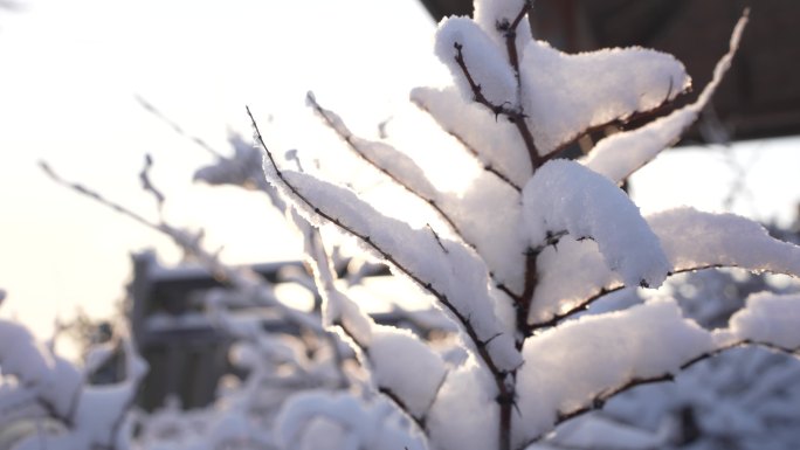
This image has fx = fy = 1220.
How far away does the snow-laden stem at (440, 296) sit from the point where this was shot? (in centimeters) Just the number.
59.6
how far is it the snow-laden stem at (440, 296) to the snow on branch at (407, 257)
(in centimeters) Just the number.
2.5
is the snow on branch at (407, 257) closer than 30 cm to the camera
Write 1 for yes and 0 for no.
0
